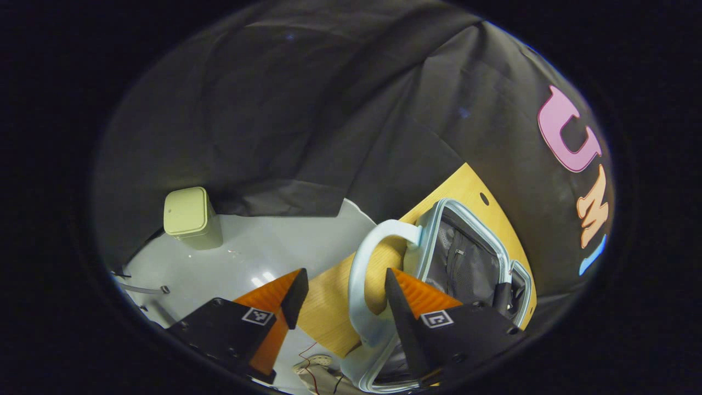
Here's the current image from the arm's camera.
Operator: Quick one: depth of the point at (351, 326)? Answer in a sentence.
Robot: The range from the camera to the point at (351, 326) is 0.130 metres.
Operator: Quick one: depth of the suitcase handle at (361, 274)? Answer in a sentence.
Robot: The range from the camera to the suitcase handle at (361, 274) is 0.125 metres.
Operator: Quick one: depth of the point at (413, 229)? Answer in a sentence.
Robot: The range from the camera to the point at (413, 229) is 0.186 metres.
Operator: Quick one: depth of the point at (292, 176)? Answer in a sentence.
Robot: The range from the camera to the point at (292, 176) is 0.686 metres.
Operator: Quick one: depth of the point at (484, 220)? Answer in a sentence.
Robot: The range from the camera to the point at (484, 220) is 0.391 metres.
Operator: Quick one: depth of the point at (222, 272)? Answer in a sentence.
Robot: The range from the camera to the point at (222, 272) is 0.516 metres.
